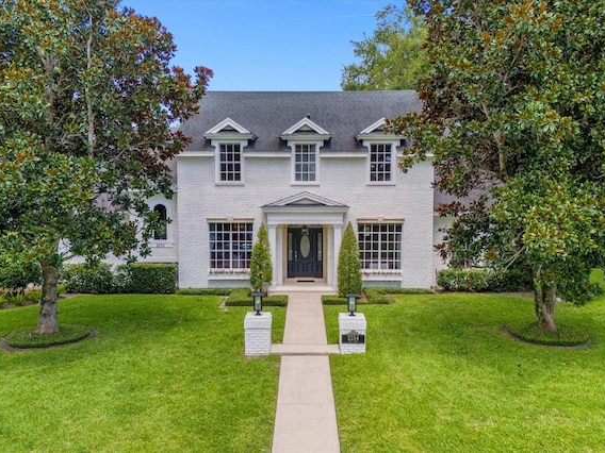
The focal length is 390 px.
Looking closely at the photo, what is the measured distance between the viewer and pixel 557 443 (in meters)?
6.35

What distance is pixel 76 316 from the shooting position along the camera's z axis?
1369cm

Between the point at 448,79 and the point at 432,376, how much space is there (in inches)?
276

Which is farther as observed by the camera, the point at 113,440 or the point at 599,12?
the point at 599,12

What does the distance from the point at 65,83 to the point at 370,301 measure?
40.3 ft

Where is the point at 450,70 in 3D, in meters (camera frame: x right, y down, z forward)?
(3.61, -3.82, 9.67)

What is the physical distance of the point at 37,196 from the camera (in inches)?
369

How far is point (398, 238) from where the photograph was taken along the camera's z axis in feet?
59.4

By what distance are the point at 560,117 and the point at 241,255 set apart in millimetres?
13232

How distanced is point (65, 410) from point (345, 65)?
3437 cm

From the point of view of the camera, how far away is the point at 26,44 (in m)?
9.62

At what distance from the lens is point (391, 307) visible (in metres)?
14.7

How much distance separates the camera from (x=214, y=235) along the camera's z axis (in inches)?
712

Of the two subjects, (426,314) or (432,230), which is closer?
(426,314)

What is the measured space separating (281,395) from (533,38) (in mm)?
9401

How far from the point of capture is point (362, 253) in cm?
1816

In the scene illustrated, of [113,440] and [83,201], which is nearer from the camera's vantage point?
[113,440]

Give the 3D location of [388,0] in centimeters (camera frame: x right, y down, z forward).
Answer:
(735, -1940, 3386)

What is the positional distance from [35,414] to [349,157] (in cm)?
1407

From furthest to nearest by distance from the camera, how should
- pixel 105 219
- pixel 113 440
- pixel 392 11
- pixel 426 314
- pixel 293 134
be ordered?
pixel 392 11, pixel 293 134, pixel 426 314, pixel 105 219, pixel 113 440

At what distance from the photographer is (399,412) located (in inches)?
286

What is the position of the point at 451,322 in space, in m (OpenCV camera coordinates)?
(4.79, 3.11, 12.75)

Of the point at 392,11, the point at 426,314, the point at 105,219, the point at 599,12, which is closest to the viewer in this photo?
the point at 599,12
